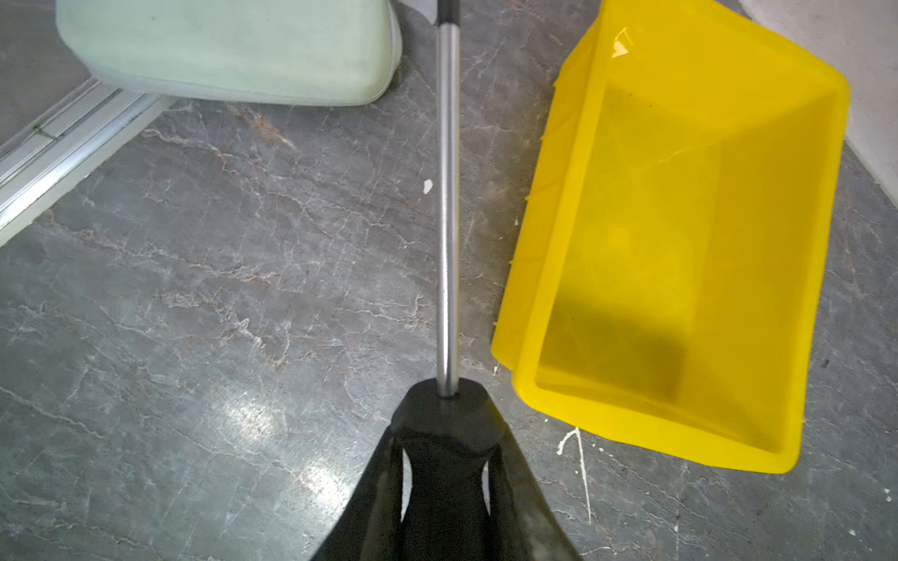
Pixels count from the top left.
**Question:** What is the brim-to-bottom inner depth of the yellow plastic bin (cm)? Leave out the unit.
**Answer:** 7.1

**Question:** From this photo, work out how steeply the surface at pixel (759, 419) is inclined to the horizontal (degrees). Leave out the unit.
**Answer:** 86

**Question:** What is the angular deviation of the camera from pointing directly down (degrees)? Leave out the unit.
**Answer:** 10

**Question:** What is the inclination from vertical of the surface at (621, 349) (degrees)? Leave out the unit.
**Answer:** 90

